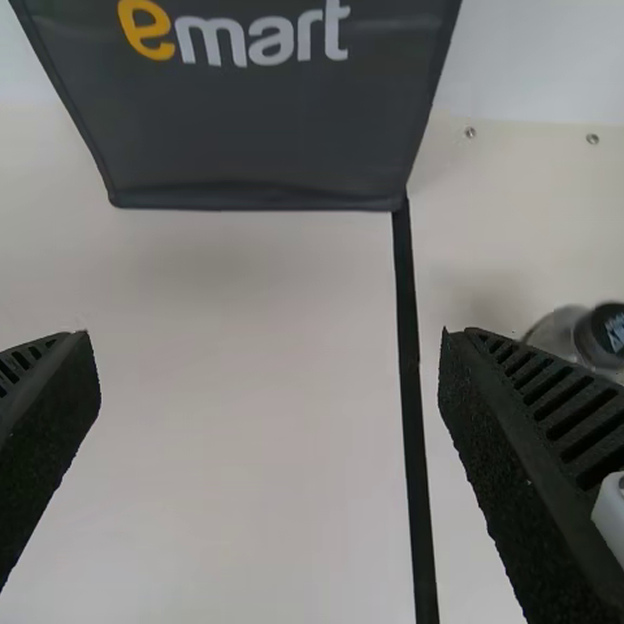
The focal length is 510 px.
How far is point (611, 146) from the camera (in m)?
0.573
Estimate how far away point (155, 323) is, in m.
0.466
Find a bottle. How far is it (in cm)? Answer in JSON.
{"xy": [557, 329], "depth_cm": 32.8}
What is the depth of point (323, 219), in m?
0.518
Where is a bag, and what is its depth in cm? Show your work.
Pixel: (254, 129)
Opposite edges: (65, 107), (430, 107)
Apparent size = 430 - 65 = 365 px
Real size ≈ 29.0 cm
Distance = focal length * real size / apparent size = 510 * 29.0 / 365 = 40.5 cm
